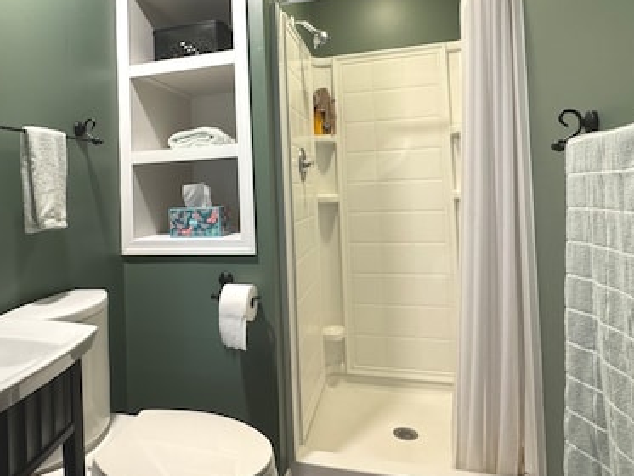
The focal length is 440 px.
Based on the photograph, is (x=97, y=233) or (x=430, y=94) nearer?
(x=97, y=233)

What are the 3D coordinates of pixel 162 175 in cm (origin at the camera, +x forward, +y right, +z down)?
(194, -72, -29)

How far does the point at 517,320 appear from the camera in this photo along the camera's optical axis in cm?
174

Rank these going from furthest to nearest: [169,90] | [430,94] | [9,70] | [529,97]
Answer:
[430,94], [169,90], [529,97], [9,70]

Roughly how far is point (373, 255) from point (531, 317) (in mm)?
1139

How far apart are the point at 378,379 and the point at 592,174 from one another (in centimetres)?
209

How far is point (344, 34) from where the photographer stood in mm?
2620

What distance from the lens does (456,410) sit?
75.4 inches

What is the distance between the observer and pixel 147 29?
1.76 meters

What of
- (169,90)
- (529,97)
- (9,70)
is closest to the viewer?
(9,70)

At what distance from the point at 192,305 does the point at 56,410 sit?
92 centimetres

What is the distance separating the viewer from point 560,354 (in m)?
1.47

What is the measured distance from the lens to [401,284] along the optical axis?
8.96ft

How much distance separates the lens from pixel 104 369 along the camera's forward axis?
1335 millimetres

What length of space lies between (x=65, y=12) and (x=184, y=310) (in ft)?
3.91

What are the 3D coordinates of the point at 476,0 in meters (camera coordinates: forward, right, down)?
(1.63, 0.60, -0.91)

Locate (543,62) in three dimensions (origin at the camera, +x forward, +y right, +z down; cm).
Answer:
(142, 70, -57)

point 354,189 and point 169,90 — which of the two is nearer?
point 169,90

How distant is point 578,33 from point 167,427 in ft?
5.11

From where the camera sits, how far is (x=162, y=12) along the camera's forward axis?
73.1 inches

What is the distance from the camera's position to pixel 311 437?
2.21 m

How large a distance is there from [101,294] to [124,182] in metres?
0.53

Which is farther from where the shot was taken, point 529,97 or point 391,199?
point 391,199
